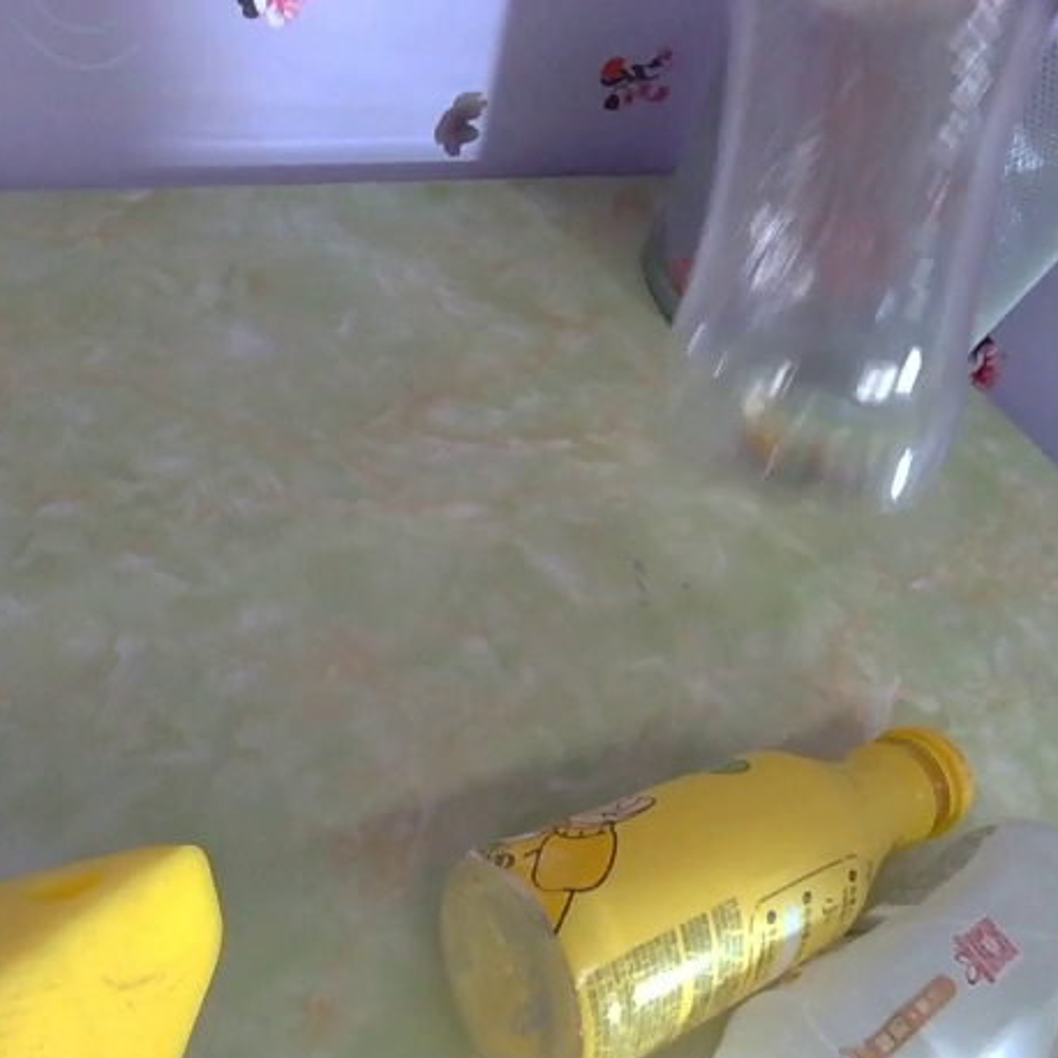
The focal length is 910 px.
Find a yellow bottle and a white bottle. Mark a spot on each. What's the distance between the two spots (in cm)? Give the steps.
Yellow bottle: pixel (606, 929), depth: about 22.0 cm
White bottle: pixel (941, 1010), depth: about 25.6 cm
Gap across the image: about 10.1 cm
Depth gap = 25.6 - 22.0 = 3.6 cm
Total distance = sqrt(gap across the image^2 + depth gap^2) = sqrt(10.1^2 + 3.6^2) = 10.7 cm
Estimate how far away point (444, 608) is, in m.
0.358
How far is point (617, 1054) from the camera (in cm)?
21.9
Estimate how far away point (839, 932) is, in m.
0.282
